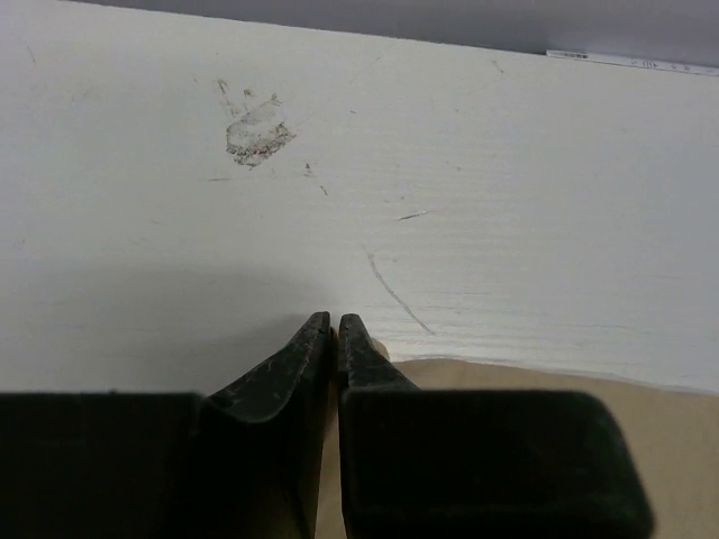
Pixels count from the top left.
**Question:** Report the depth value at the spot at pixel (612, 18).
a. 3 in b. 8 in c. 5 in
**Answer:** b. 8 in

**Question:** I'd like to know the distance between the spot at pixel (257, 314) and the spot at pixel (489, 317).
a. 8 in b. 4 in
**Answer:** b. 4 in

**Question:** Guess how far the spot at pixel (489, 317) is from the lens.
a. 3 in b. 11 in c. 7 in d. 4 in
**Answer:** c. 7 in

**Question:** Need to know if the spot at pixel (549, 88) is further from the camera than the spot at pixel (247, 354).
a. Yes b. No
**Answer:** a. Yes

**Question:** Where along the depth axis is the spot at pixel (257, 314), counting from the camera?
a. 13 in b. 3 in c. 27 in d. 6 in
**Answer:** d. 6 in

**Question:** Guess how far the spot at pixel (324, 272) is from the lens.
a. 2 in b. 7 in c. 3 in d. 1 in
**Answer:** b. 7 in

